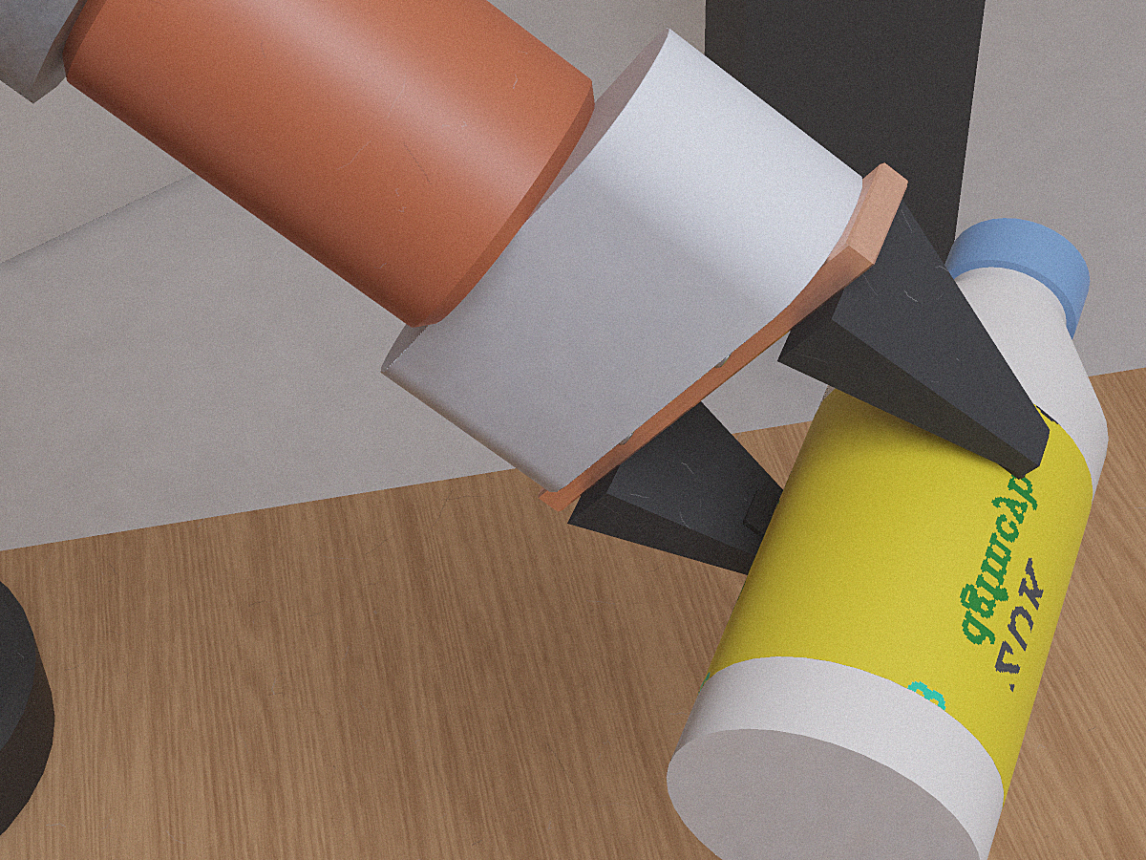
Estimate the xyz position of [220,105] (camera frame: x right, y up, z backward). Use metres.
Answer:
(-0.058, 0.054, -0.333)

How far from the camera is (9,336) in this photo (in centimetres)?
184.5

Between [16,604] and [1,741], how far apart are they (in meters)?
0.051

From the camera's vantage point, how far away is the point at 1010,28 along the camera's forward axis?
2.187 metres

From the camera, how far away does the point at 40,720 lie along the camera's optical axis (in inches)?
22.51

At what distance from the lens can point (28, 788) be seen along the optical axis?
56.7 centimetres

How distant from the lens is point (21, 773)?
22.10 inches

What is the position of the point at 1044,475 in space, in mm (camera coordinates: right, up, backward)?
(85, -8, -364)

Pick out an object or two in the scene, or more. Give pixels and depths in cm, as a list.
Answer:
- bottle (902, 605): 33.8 cm

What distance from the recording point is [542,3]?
7.386 ft

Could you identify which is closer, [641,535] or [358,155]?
[358,155]

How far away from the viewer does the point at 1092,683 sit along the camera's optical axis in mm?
595

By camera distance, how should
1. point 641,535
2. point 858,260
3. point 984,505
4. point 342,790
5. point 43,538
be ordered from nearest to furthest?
1. point 858,260
2. point 984,505
3. point 641,535
4. point 342,790
5. point 43,538

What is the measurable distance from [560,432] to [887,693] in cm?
8.6

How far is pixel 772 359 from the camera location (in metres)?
1.793

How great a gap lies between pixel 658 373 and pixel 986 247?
0.306 feet

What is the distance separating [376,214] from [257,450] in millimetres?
1406

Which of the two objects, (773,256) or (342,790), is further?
(342,790)
